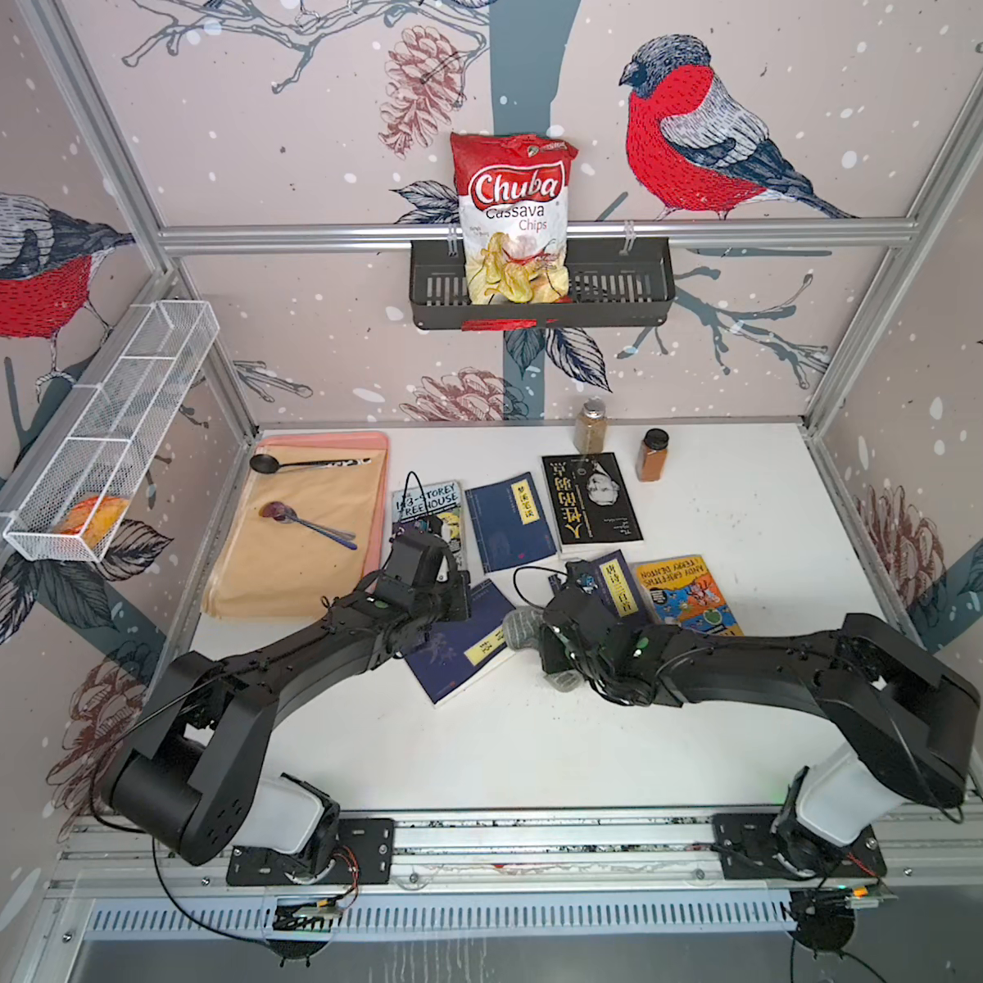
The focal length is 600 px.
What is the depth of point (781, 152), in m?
0.89
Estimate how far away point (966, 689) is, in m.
0.48
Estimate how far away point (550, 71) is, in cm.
81.6
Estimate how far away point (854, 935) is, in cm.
69.7
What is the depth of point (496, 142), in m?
0.83
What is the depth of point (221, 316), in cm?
107.7
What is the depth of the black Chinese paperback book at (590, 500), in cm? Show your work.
Opposite edges: (553, 508), (628, 491)
Physical span ~ 14.5 cm
Span in the image = sqrt((628 - 553)**2 + (508 - 491)**2) = 77 px
Distance = focal length * physical span / span in the image = 600 * 14.5 / 77 = 113.0 cm
